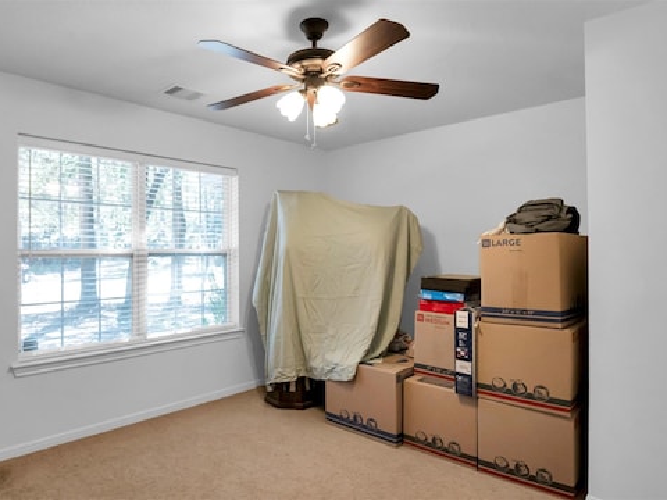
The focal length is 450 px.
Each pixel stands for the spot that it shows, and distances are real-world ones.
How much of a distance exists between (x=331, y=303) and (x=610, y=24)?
2461 mm

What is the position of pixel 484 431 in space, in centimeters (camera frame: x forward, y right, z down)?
(273, 88, 107)

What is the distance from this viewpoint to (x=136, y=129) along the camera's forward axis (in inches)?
131

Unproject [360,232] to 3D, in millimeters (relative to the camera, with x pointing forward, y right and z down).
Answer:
(3670, 212, -142)

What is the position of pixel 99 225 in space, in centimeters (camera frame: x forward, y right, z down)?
(317, -172, -18)

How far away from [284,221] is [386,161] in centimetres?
134

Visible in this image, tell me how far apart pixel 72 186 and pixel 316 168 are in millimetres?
2516

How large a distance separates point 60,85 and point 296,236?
2.01 metres

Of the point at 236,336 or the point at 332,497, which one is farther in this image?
the point at 236,336

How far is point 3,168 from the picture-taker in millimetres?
2681

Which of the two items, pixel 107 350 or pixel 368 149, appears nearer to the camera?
pixel 107 350

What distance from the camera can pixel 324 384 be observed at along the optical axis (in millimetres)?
3894

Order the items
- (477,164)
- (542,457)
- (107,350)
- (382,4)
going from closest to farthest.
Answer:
(382,4)
(542,457)
(107,350)
(477,164)

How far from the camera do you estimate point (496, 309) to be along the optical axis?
2.71 m

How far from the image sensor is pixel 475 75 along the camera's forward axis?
116 inches

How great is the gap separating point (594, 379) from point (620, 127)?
121 centimetres

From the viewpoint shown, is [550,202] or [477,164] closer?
[550,202]

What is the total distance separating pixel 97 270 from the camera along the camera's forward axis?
317 cm

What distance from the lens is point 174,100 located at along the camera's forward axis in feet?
10.7

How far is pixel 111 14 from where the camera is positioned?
2050 mm

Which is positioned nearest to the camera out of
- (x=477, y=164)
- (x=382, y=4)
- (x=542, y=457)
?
(x=382, y=4)

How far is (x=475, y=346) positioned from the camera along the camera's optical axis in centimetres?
275

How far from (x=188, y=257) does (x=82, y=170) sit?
1.08m
